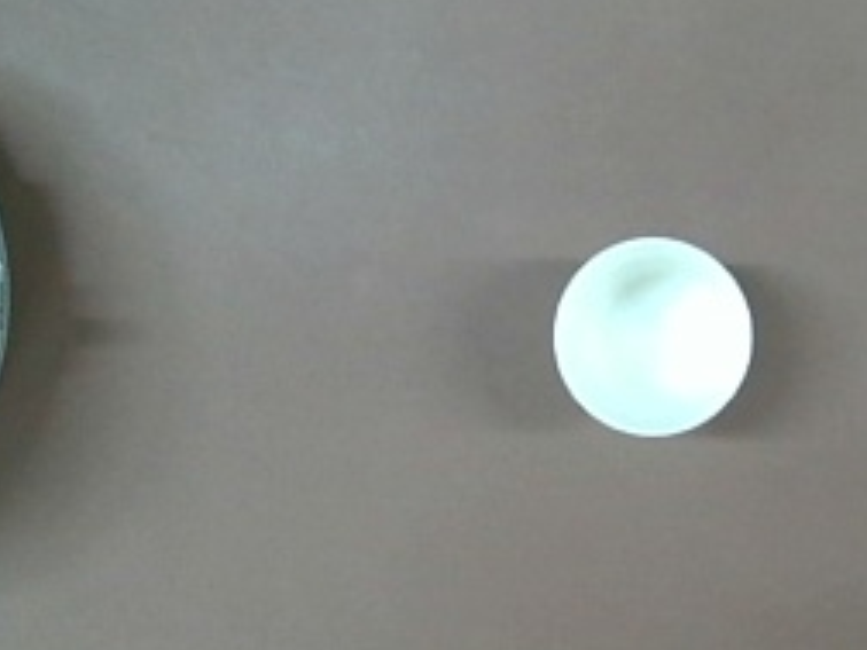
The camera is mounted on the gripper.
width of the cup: 7.9 centimeters.
